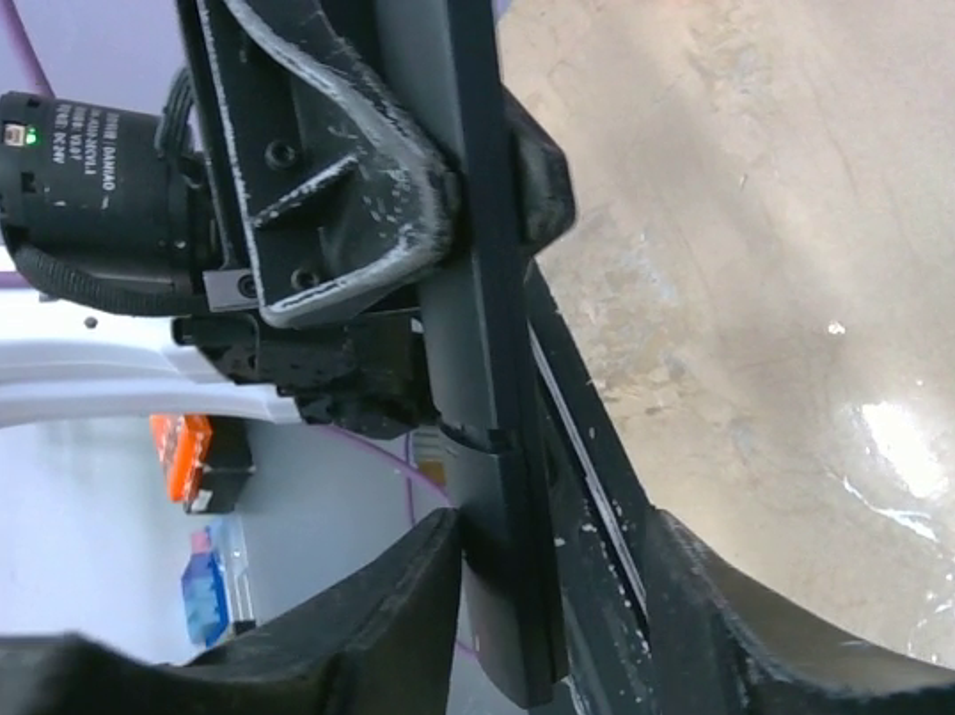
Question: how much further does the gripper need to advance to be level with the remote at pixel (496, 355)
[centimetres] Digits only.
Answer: 0.6

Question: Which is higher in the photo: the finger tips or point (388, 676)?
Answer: the finger tips

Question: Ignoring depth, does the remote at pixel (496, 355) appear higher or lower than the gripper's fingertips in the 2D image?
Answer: higher

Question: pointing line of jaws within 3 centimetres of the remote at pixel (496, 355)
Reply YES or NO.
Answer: NO

